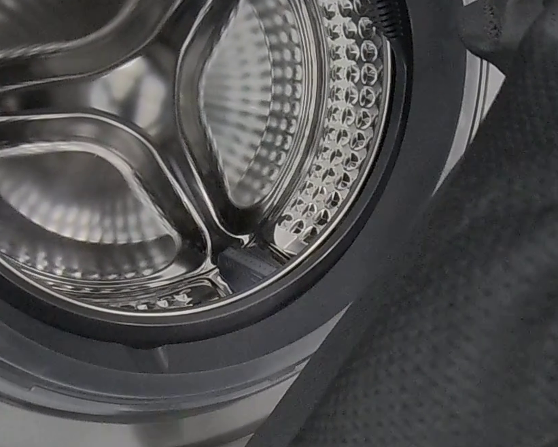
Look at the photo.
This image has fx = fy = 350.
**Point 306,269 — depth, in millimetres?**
Somewhere near 280mm.

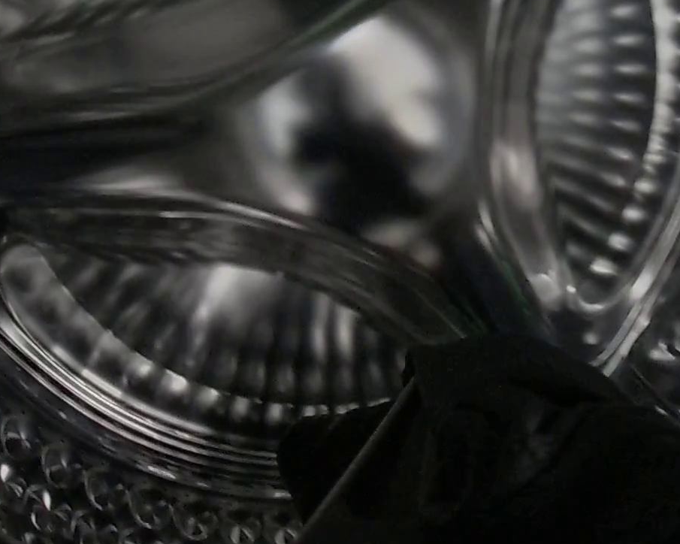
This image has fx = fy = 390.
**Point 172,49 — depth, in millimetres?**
Somewhere near 120mm.

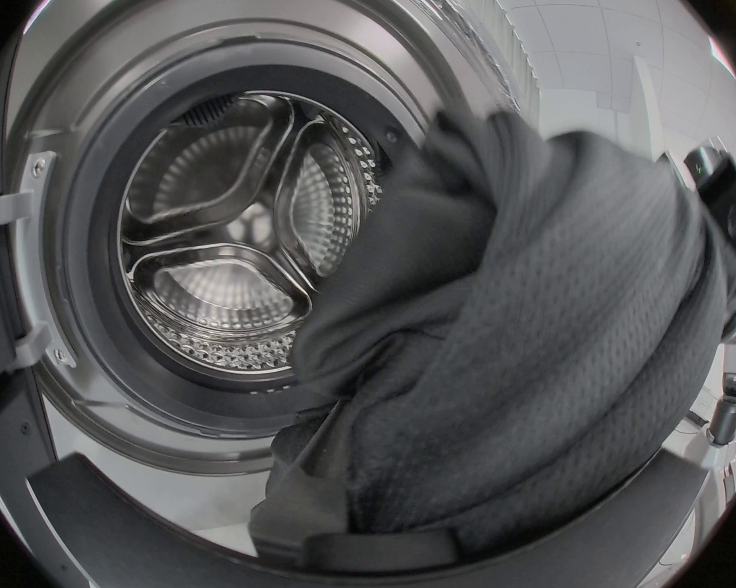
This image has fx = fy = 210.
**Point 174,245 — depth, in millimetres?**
Somewhere near 280mm.

